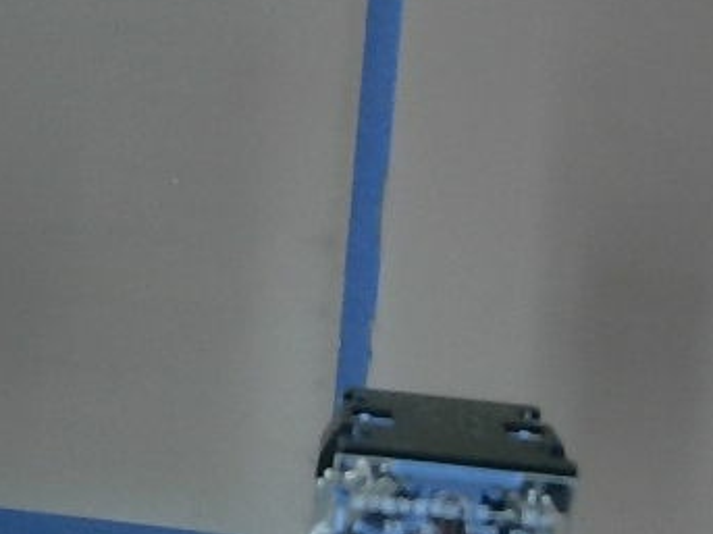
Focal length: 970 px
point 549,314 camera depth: 27.0 centimetres.
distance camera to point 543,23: 26.9 centimetres.
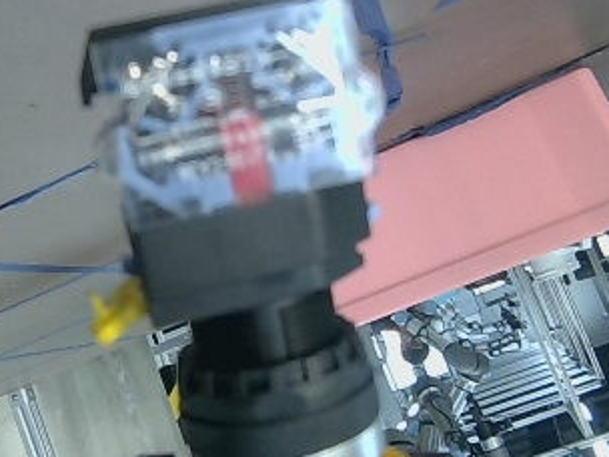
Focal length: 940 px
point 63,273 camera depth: 62.3 centimetres.
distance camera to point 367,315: 60.8 centimetres.
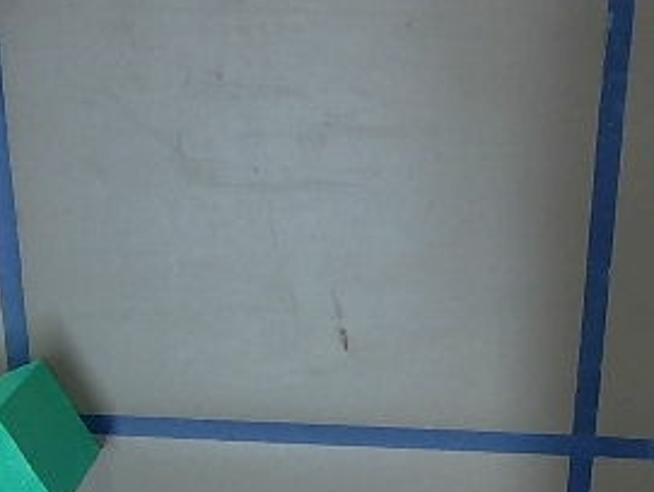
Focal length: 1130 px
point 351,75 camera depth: 43.5 centimetres.
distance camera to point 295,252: 46.1 centimetres.
